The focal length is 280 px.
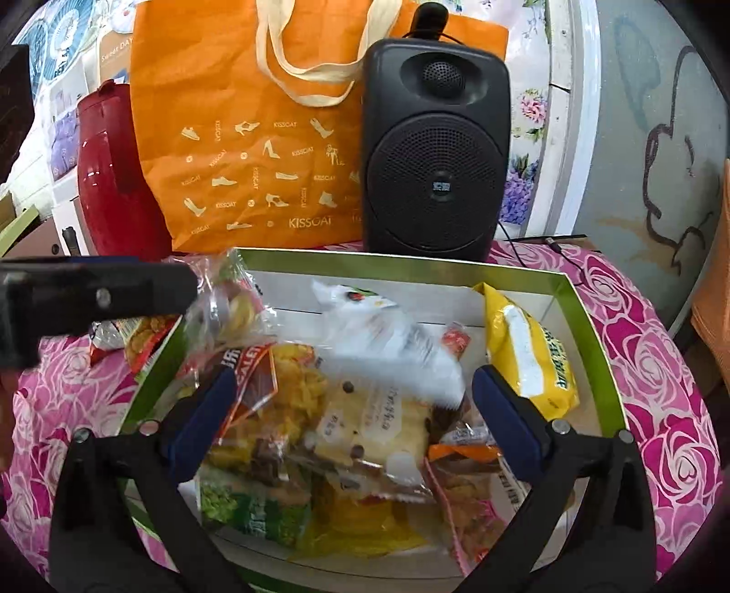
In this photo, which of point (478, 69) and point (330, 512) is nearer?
point (330, 512)

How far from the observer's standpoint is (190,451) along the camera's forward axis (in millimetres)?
61

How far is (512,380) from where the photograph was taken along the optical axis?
5.17 inches

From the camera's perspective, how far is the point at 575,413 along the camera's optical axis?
5.26 inches

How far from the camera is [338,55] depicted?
21.5 centimetres

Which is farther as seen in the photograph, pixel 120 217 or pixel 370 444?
pixel 120 217

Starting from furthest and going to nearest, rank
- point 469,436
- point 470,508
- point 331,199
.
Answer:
1. point 331,199
2. point 469,436
3. point 470,508

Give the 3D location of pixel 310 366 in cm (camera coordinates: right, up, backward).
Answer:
(-2.3, -4.4, -15.0)

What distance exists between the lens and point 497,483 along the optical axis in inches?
3.80

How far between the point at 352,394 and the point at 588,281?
0.34 metres

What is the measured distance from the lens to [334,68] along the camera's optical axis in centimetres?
18.0

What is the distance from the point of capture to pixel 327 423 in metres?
0.12

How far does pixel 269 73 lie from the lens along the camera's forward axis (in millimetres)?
195

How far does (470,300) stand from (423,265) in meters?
0.05

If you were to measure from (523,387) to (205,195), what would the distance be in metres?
0.33

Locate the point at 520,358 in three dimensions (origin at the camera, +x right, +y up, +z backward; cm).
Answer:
(9.7, -4.1, -13.6)

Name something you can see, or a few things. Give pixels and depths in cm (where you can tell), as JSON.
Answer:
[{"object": "painted wall", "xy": [662, 137]}, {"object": "blurred white packet", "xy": [387, 338], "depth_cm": 14.9}, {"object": "green-rimmed white box", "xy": [410, 263], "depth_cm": 20.0}, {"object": "yellow packet", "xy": [534, 351], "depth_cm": 14.0}, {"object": "red jug", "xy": [109, 174]}, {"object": "orange tote bag", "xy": [256, 151], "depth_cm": 26.1}]

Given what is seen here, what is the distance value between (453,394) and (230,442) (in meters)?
0.12
